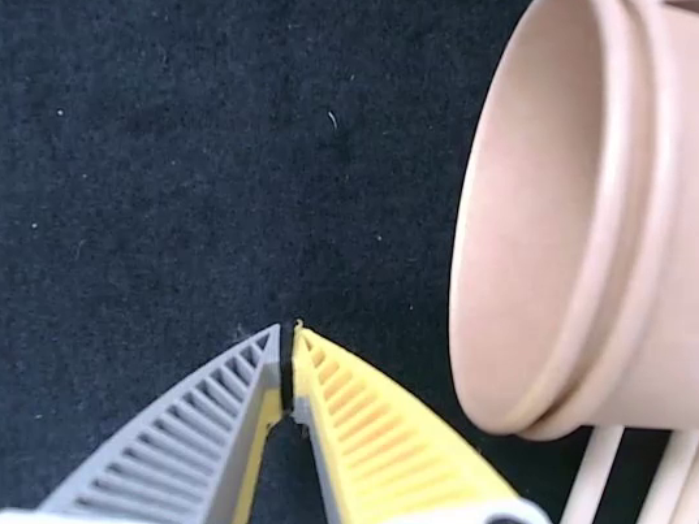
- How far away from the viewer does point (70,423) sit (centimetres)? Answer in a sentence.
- In camera coordinates, point (70,423) has a depth of 13.2 centimetres.
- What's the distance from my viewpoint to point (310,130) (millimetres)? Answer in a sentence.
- Point (310,130) has a depth from the camera of 139 millimetres.
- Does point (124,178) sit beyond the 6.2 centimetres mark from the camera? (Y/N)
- Y.
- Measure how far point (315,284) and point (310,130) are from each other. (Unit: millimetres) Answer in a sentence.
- The distance from point (315,284) to point (310,130) is 36 millimetres.
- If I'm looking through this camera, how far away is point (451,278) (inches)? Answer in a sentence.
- In this image, the depth of point (451,278) is roughly 5.4 inches.
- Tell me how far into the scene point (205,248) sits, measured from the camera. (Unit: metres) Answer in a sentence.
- Seen from the camera, point (205,248) lies at a depth of 0.136 metres.
